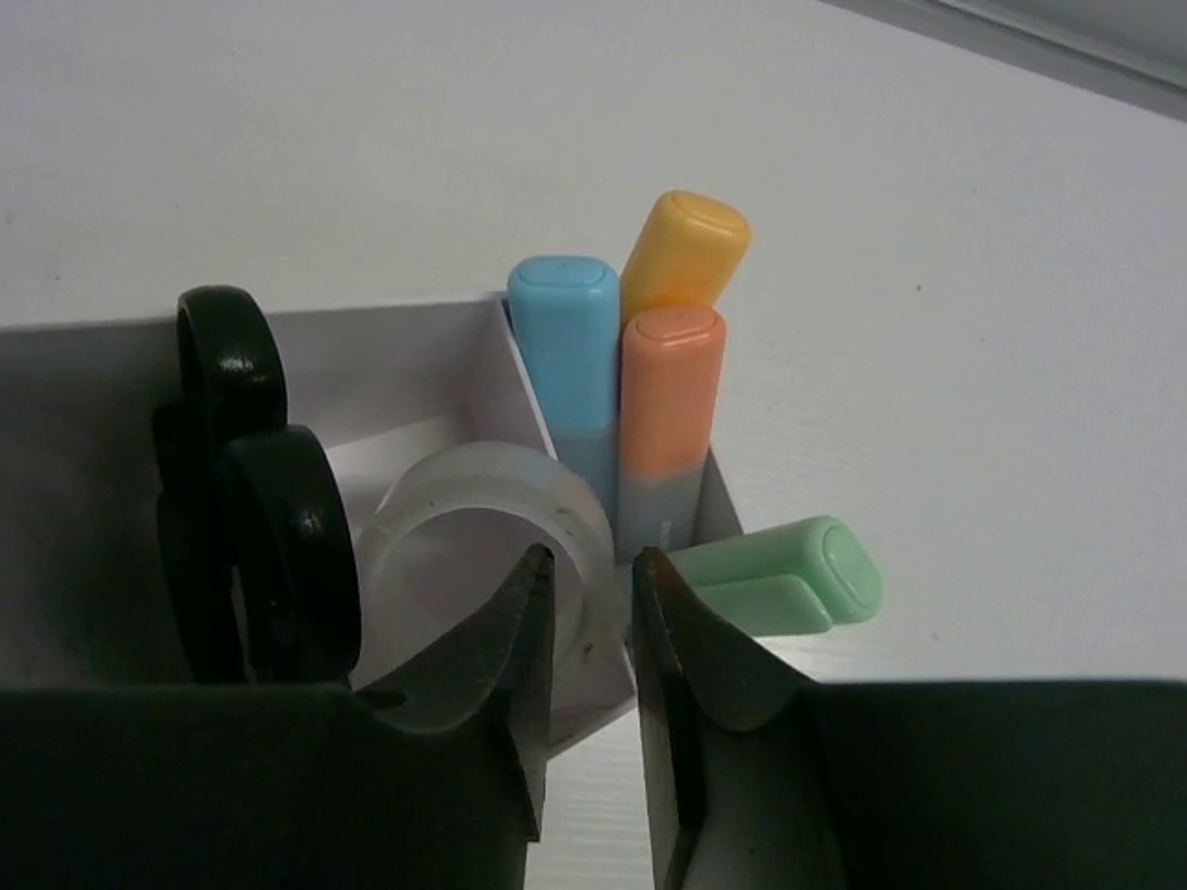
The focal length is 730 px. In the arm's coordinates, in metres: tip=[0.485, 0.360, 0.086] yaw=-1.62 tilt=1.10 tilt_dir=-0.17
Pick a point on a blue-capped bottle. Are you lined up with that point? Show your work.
Blue-capped bottle: pixel (562, 297)
Spot straight below the gripper: (593, 565)
Offset right in the picture ≈ -0.009 m
Offset up in the picture ≈ 0.053 m
Picture right, in the arm's axes = (cos(yaw), sin(yaw)) = (cos(-1.62), sin(-1.62)) = (-0.049, -0.999)
Picture up, in the arm's axes = (-sin(yaw), cos(yaw)) = (0.999, -0.049)
Move = offset right * picture right + offset up * picture up = -0.009 * (-0.049, -0.999) + 0.053 * (0.999, -0.049) = (0.053, 0.006) m
Target = tip + move = (0.485, 0.360) + (0.053, 0.006) = (0.538, 0.366) m
Length of the move = sqrt(0.053^2 + 0.006^2) = 0.053 m
Lined up (within 0.02 m)? 0.053 >= 0.02, so no
